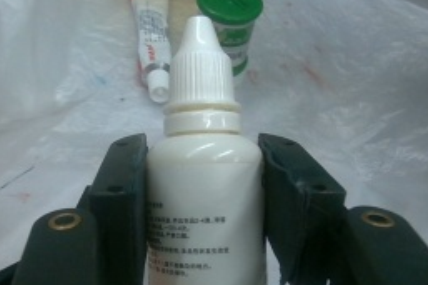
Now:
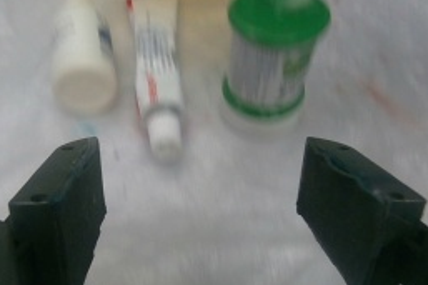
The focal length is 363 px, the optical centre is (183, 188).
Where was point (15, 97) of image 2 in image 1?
[45, 54]
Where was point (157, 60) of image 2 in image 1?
[154, 35]
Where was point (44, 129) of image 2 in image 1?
[68, 77]
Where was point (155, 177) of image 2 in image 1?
[152, 114]
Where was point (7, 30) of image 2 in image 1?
[34, 5]
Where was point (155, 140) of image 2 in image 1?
[153, 87]
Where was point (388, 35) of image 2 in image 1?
[323, 33]
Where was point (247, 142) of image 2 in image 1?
hidden
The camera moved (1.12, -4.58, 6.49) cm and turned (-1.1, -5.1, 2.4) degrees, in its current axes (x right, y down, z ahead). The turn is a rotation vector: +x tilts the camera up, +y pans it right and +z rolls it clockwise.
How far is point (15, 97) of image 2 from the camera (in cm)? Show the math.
In image 1: (45, 54)
Lens distortion: small
With the camera's turn undone = (45, 54) rotated by (1.1, 5.1, -2.4) degrees = (75, 55)
Parallax in x = 75 − 15 = 60 px
Pixels from centre = 75 − 183 = -108 px
Depth = (focal length × move right − pixels from centre × move ahead) ÷ parallax = (363 × 1.12 − (-108) × 6.49) ÷ 60 = (406.56 − (-700.92)) ÷ 60 = 1107.48 ÷ 60 = 18.5 cm
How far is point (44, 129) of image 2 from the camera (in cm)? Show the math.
In image 1: (68, 77)
Lens distortion: small
With the camera's turn undone = (68, 77) rotated by (1.1, 5.1, -2.4) degrees = (98, 76)
Parallax in x = 98 − 44 = 54 px
Pixels from centre = 98 − 183 = -85 px
Depth = (focal length × move right − pixels from centre × move ahead) ÷ parallax = (363 × 1.12 − (-85) × 6.49) ÷ 54 = (406.56 − (-551.65)) ÷ 54 = 958.21 ÷ 54 = 17.7 cm
